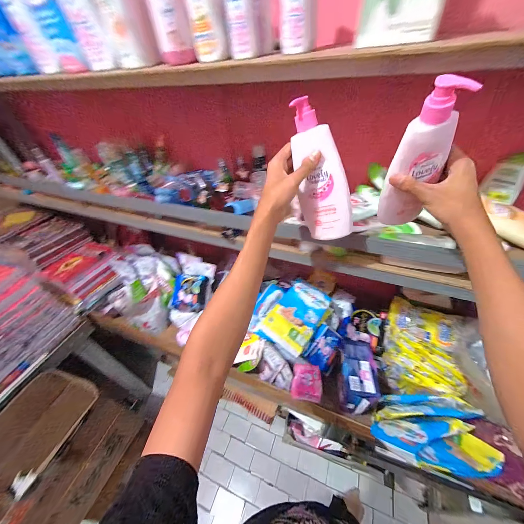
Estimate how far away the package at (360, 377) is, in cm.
66.1
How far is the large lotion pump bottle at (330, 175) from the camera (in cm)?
38.4
